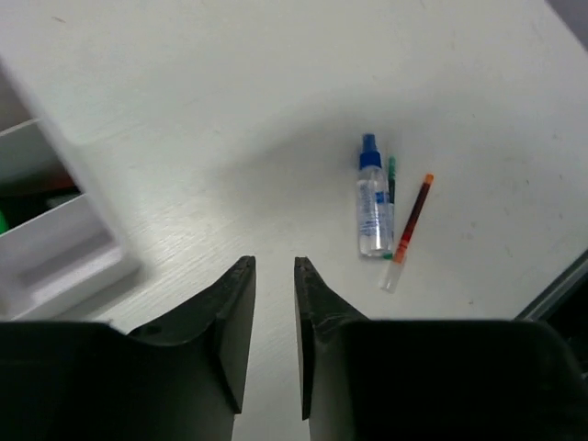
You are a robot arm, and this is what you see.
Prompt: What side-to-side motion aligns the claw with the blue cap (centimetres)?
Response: right: 9.2

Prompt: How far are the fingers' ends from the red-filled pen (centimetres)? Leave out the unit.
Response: 26.7

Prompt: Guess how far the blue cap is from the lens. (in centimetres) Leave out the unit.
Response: 38.1

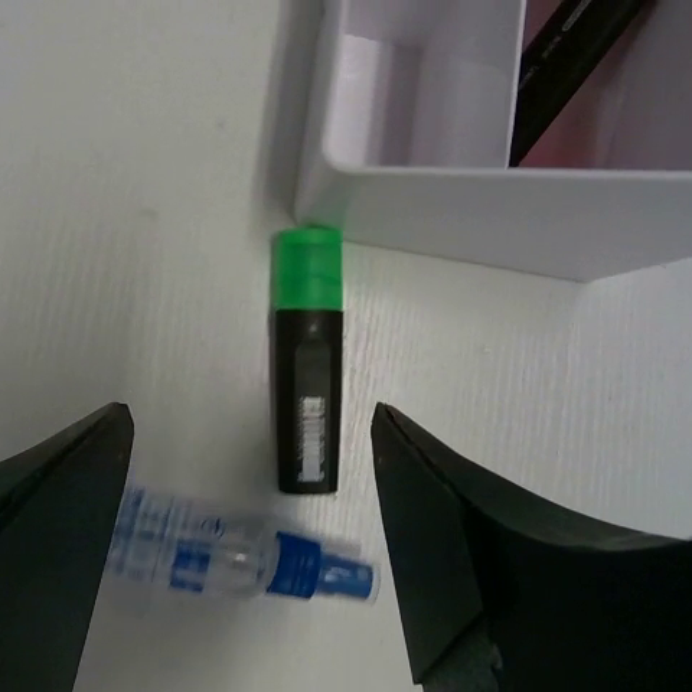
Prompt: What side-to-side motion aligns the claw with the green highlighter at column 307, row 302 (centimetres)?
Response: right: 1.9

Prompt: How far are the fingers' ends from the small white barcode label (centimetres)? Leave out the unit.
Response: 7.2

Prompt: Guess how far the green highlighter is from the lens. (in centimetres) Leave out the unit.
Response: 21.8

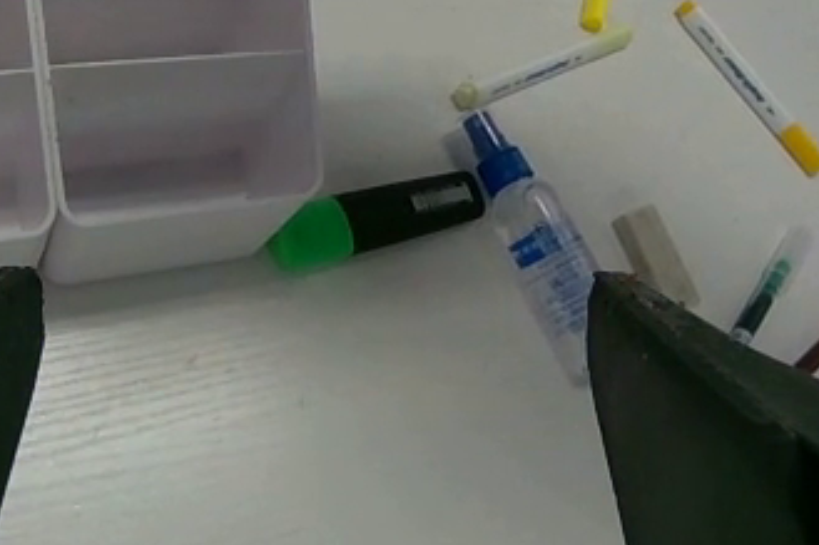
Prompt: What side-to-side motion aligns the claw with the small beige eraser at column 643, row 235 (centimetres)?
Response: right: 15.1

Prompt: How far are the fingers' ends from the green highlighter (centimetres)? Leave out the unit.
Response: 26.2

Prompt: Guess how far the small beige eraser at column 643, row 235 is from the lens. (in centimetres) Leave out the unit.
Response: 48.2

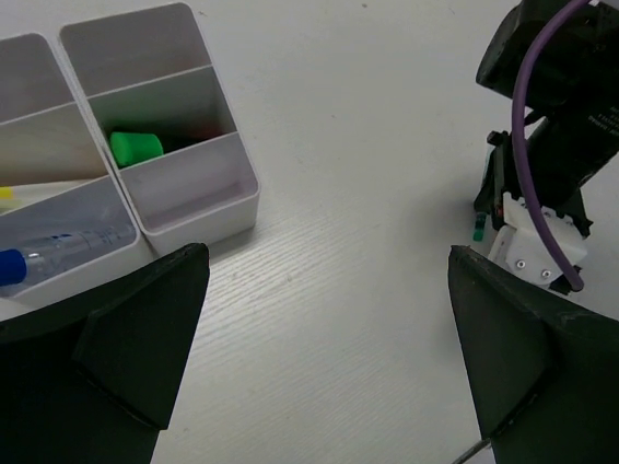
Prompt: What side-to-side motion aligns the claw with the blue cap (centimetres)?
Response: left: 20.2

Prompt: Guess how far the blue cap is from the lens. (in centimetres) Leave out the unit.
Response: 27.1

